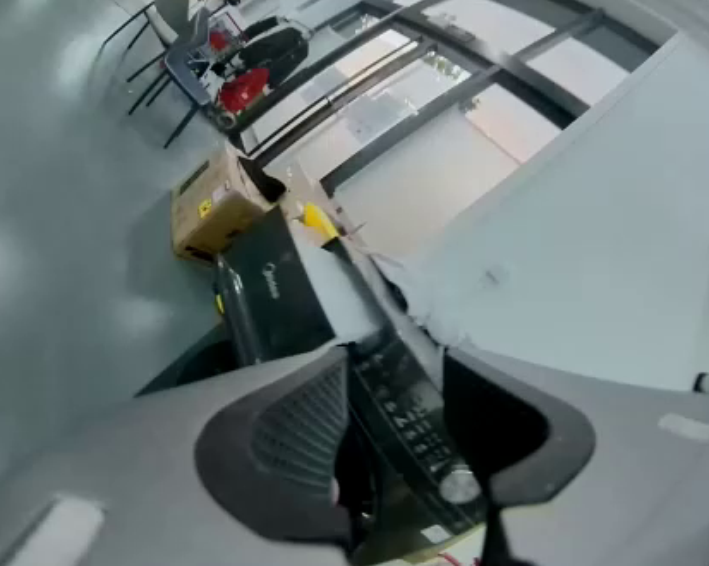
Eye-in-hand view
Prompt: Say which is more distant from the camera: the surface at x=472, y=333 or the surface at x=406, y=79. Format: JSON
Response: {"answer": "surface at x=406, y=79"}

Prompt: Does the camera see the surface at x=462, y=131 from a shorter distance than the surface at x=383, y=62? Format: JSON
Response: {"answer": true}

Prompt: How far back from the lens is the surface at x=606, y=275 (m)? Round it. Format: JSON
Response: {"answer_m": 0.9}

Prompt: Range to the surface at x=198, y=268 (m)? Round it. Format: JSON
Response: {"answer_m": 1.3}

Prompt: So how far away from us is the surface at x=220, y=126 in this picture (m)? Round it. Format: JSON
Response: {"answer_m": 2.5}

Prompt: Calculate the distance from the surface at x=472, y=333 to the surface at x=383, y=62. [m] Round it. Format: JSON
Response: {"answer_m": 2.7}

